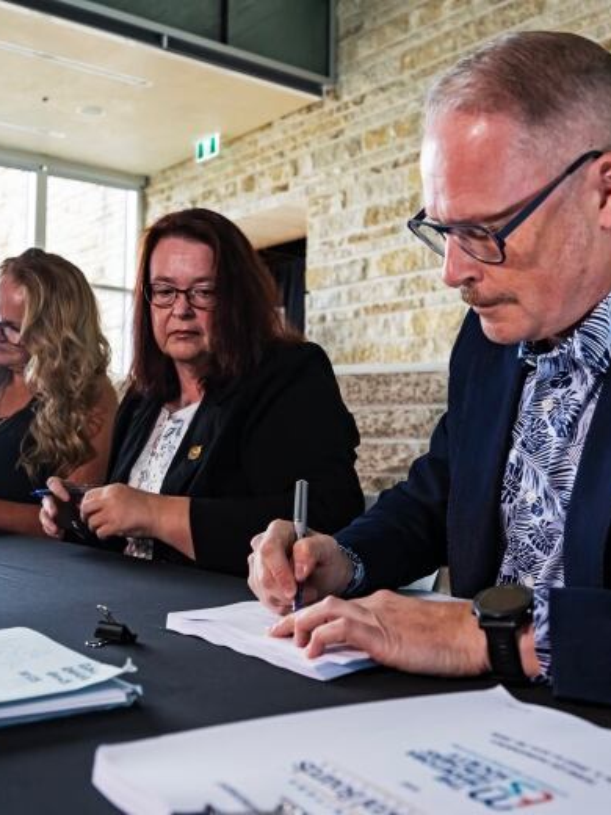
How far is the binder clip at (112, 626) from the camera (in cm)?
98.6
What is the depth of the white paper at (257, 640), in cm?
99.4
